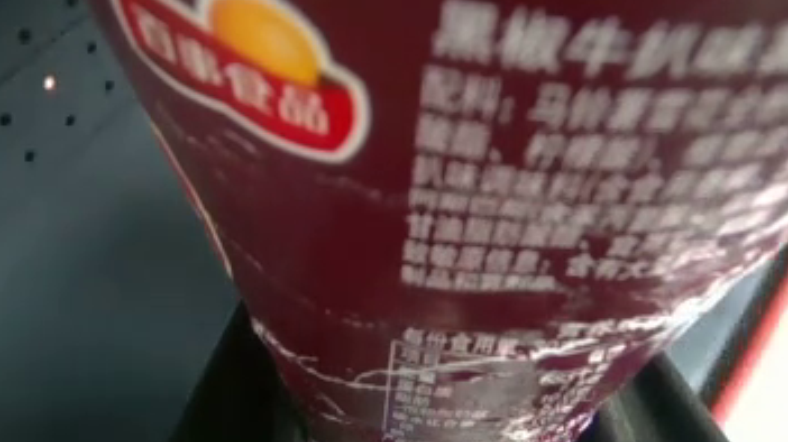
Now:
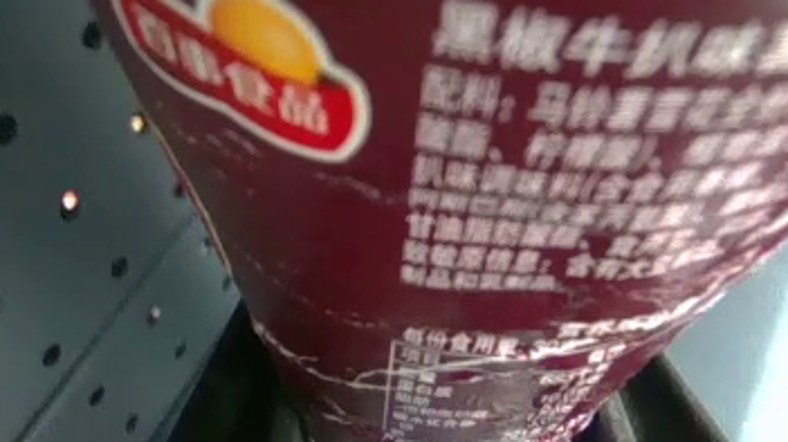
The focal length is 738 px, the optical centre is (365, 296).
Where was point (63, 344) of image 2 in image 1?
[33, 33]
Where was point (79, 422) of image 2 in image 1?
[36, 94]
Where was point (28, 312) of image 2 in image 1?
[15, 0]
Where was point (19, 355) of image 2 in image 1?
[7, 25]
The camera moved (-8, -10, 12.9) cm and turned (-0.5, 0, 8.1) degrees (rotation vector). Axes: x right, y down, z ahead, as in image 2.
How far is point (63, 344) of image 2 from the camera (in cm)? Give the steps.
Same point in image 1: (33, 33)
Lens distortion: small
Without the rotation = (33, 33) rotated by (0.5, 0, -8.1) degrees = (-2, 75)
Shift in y = 75 - 344 = -269 px
Pixels from centre = 75 - 296 = -221 px
Depth = (focal length · move down - pixels from centre · move ahead) / shift = (738 · (-10) - (-221) · 12.9) / (-269) = (-7380 - (-2850.9)) / (-269) = -4529.1 / (-269) = 16.8 cm
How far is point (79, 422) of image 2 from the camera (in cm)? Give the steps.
Same point in image 1: (36, 94)
Lens distortion: small
Without the rotation = (36, 94) rotated by (0.5, 0, -8.1) degrees = (10, 136)
Shift in y = 136 - 422 = -286 px
Pixels from centre = 136 - 296 = -160 px
Depth = (focal length · move down - pixels from centre · move ahead) / shift = (738 · (-10) - (-160) · 12.9) / (-286) = (-7380 - (-2064)) / (-286) = -5316 / (-286) = 18.6 cm
